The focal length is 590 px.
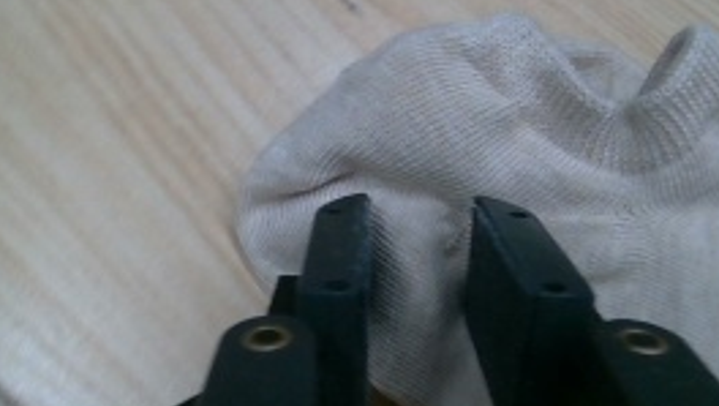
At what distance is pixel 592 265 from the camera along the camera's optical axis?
94mm

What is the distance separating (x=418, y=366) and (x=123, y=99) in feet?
0.28

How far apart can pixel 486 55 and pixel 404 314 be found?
0.144 feet

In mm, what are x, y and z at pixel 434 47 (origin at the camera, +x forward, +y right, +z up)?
(98, 12, 25)

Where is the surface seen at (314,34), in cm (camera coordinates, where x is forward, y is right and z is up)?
(14.2, -1.1, 4.0)

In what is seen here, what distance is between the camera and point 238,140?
0.13 m

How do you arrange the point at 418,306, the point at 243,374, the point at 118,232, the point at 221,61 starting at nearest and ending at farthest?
the point at 243,374 → the point at 418,306 → the point at 118,232 → the point at 221,61

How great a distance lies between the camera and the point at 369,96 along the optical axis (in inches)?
3.86

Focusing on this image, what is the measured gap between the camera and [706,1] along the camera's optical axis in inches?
6.08

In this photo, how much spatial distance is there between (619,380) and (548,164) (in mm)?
44

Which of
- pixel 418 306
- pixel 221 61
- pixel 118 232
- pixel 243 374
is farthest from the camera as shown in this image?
pixel 221 61

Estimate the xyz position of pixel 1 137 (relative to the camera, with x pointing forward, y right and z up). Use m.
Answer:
(0.125, -0.074, 0.014)

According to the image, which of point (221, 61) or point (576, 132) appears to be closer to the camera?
point (576, 132)

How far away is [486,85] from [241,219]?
51 millimetres

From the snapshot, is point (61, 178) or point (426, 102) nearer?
point (426, 102)

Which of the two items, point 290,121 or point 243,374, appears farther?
point 290,121

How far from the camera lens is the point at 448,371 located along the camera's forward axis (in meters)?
0.09

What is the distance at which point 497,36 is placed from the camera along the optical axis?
9.8cm

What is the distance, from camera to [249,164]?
4.90 inches

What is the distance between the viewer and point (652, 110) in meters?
0.09

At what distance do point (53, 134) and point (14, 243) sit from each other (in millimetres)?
25

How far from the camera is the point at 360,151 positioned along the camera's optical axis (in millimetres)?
96

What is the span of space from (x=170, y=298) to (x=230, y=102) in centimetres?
4.6
